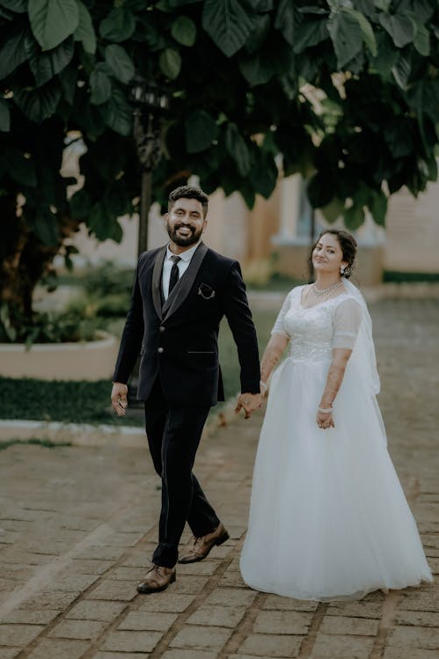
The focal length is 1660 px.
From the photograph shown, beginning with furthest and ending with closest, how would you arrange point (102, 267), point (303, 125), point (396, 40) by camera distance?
point (102, 267) > point (303, 125) > point (396, 40)

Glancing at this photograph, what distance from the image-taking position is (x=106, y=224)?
13343 mm

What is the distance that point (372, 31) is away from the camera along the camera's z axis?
11.0 meters

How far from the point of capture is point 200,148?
489 inches

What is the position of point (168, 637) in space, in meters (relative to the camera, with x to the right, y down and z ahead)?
(-0.21, 1.28, 6.92)

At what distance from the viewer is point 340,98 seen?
45.4 ft

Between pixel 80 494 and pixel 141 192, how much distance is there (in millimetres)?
3631

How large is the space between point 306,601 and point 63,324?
10029 millimetres

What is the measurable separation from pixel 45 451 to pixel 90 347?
435cm

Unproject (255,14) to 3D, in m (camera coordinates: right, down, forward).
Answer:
(0.25, -2.15, 11.34)

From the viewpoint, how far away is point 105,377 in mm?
16992

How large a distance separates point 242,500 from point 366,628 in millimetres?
3530

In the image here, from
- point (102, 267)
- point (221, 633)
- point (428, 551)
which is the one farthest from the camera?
point (102, 267)

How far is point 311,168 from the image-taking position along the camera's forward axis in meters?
14.7

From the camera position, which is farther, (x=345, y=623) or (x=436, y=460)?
(x=436, y=460)

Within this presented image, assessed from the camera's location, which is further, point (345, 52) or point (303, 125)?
point (303, 125)

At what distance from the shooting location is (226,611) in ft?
24.4

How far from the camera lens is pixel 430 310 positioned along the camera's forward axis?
32296 millimetres

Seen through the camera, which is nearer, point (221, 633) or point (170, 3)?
point (221, 633)

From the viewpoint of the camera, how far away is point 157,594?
7.78 m

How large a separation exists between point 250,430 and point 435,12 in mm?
3940

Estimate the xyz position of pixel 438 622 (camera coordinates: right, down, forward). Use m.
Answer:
(0.96, 1.28, 7.25)

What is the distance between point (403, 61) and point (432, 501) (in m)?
3.14
